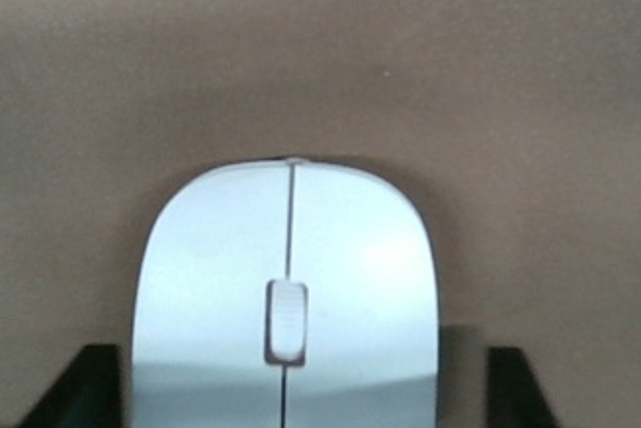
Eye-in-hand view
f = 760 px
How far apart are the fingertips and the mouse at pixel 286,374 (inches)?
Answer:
About 1.4 inches from the mouse at pixel 286,374.
